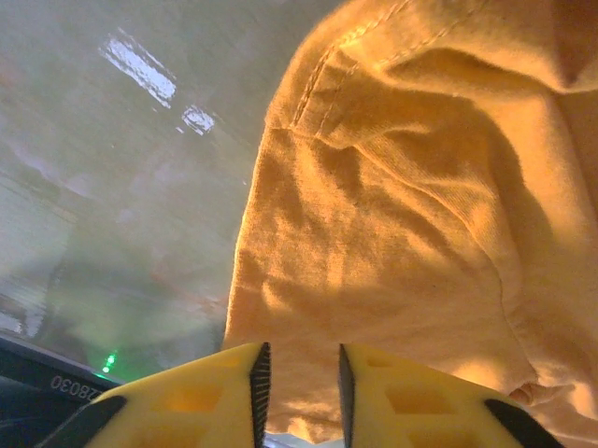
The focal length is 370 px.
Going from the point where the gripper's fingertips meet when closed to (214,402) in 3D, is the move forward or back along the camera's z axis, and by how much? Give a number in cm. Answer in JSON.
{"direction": "back", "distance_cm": 2.9}

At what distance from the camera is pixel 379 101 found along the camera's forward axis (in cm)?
9.6

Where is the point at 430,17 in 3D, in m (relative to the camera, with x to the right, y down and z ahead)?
(0.029, -0.046, 0.080)

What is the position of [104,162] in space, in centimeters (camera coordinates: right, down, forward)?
(-5.7, -1.8, 10.6)

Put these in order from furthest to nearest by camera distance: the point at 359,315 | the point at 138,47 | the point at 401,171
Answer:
the point at 359,315 > the point at 401,171 > the point at 138,47

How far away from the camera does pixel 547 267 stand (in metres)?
0.14

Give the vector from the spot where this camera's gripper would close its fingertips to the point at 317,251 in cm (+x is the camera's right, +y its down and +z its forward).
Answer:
(0.5, -2.0, 3.6)

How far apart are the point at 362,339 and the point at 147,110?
0.13m

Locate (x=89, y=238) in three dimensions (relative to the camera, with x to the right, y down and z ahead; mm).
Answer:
(-71, 5, 123)

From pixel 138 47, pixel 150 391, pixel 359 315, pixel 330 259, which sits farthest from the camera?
pixel 359 315

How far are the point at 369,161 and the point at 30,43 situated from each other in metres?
0.09

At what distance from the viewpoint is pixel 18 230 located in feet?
0.39

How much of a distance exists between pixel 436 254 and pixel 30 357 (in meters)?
0.19

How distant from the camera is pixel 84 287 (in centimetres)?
13.8

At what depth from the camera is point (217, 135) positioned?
103mm

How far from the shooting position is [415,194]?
0.384ft

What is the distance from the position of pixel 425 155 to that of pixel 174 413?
89 millimetres

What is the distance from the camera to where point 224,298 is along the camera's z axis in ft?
0.48

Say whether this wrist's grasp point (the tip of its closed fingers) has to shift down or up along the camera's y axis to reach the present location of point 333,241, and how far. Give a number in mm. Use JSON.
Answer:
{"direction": "up", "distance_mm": 24}

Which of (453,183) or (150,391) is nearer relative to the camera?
(150,391)

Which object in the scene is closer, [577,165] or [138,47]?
[138,47]

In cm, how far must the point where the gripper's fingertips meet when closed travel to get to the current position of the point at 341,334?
7.4

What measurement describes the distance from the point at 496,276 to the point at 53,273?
169 millimetres

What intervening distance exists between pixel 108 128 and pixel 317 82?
5.8 centimetres

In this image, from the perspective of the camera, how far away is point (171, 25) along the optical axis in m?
0.09

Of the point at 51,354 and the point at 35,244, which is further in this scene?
the point at 51,354

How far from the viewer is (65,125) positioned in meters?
0.10
